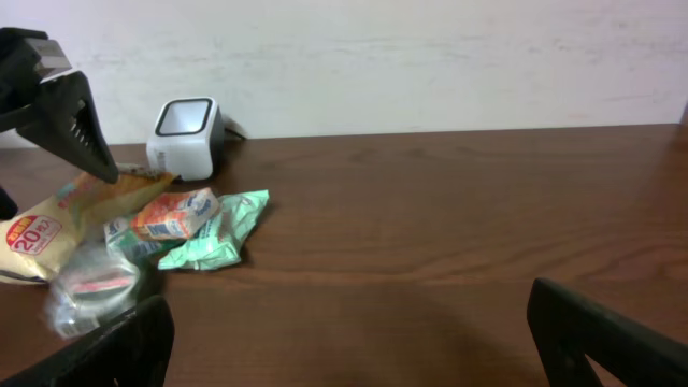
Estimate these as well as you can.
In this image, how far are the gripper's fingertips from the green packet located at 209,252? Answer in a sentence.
The gap from the gripper tips to the green packet located at 209,252 is around 261 millimetres.
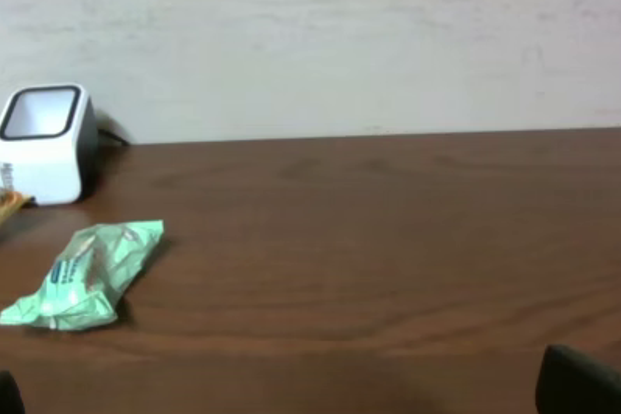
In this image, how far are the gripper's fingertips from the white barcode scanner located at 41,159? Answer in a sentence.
The gap from the gripper tips to the white barcode scanner located at 41,159 is around 440 millimetres.
